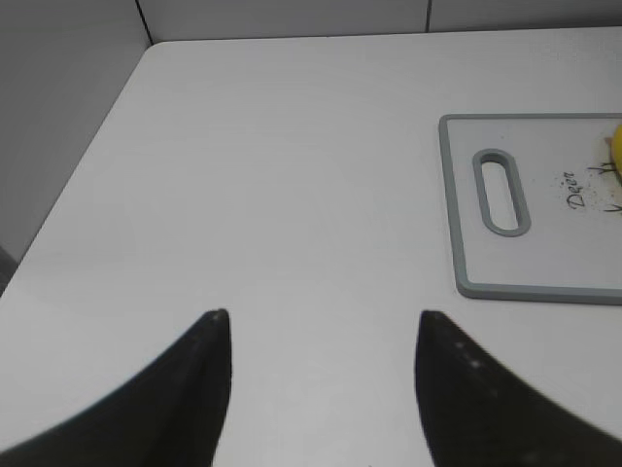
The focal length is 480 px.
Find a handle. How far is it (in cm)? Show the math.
Pixel: (498, 156)
Opposite edges: (479, 198), (521, 187)
Size in pixels = sqrt((521 - 479)^2 + (198 - 187)^2) = 43 px
True size: about 4.1 cm
Distance = focal length * true size / size in pixels = 480 * 4.1 / 43 = 45.8 cm
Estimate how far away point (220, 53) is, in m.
0.664
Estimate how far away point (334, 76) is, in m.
0.605
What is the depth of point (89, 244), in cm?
45.4
